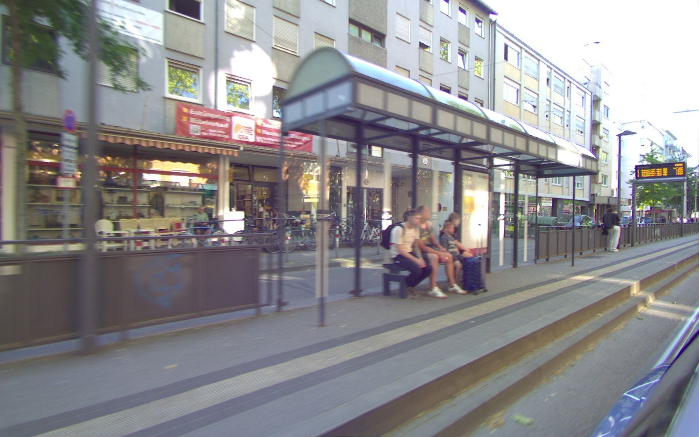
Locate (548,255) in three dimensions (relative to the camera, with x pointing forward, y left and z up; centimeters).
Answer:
(998, -562, -110)

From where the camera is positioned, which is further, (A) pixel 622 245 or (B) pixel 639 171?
(B) pixel 639 171

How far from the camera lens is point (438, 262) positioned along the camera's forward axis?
5623mm

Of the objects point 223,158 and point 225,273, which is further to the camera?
point 223,158

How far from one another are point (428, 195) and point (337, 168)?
886 centimetres

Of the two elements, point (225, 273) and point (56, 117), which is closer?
point (225, 273)

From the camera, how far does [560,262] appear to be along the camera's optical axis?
9243mm

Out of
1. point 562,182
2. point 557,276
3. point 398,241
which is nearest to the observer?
point 398,241

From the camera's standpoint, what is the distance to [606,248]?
13.4m

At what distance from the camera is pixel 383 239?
5.56 m

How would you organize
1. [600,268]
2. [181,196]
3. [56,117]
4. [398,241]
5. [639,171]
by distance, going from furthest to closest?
[639,171], [181,196], [56,117], [600,268], [398,241]

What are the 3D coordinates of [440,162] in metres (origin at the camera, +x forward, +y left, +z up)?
(6.73, -1.78, 0.93)

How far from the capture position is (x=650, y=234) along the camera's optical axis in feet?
60.7

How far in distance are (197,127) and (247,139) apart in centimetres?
167

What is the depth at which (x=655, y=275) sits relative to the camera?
7.50 meters

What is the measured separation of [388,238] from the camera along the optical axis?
547cm

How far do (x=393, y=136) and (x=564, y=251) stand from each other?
7.80 m

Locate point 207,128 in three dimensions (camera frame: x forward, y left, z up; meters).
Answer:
(11.63, 4.42, 2.66)

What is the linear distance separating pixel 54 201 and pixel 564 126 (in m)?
39.0

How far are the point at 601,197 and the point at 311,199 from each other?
1516 inches

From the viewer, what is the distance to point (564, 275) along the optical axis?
7.09 metres

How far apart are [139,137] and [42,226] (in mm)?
3859

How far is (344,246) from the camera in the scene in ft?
44.5
